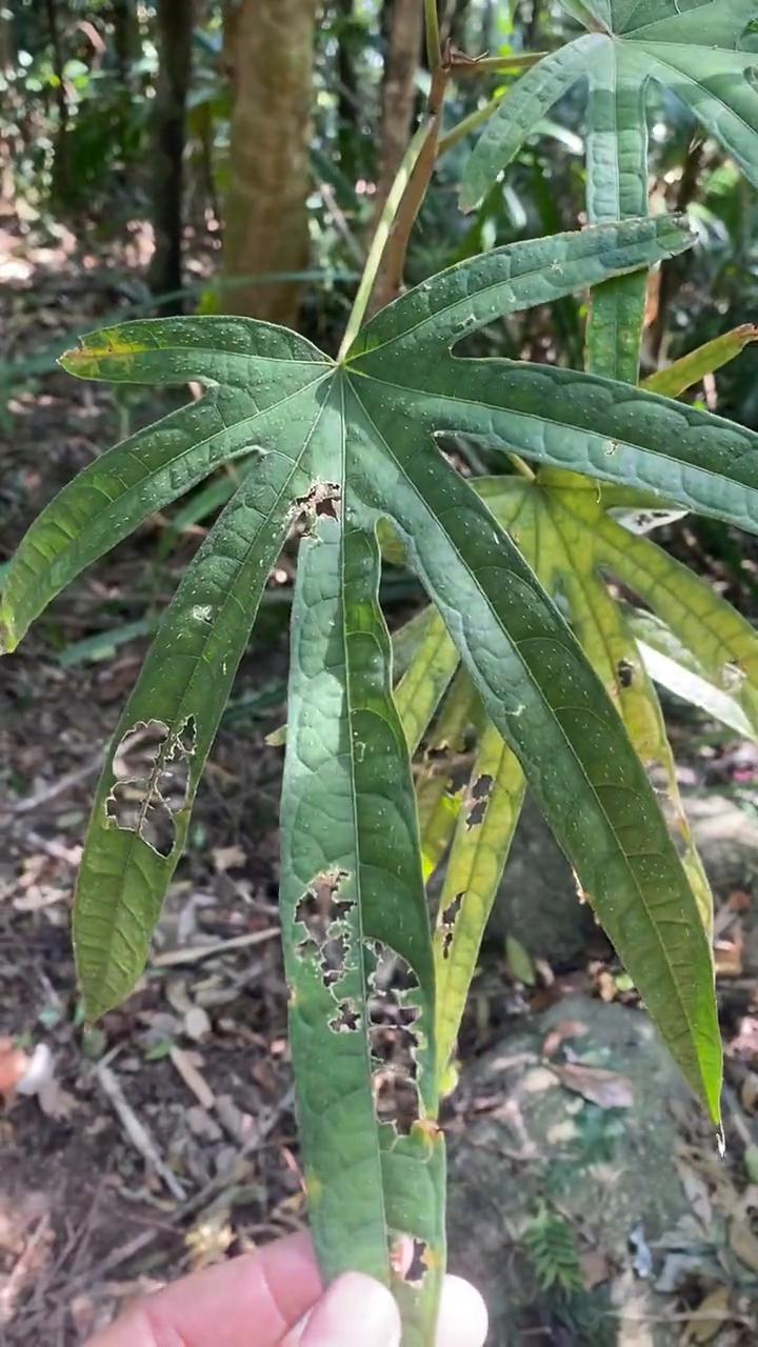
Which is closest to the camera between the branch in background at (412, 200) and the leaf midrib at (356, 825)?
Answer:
leaf midrib
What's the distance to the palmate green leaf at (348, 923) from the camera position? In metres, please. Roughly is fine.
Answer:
0.27
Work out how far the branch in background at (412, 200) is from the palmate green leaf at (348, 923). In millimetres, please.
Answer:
183
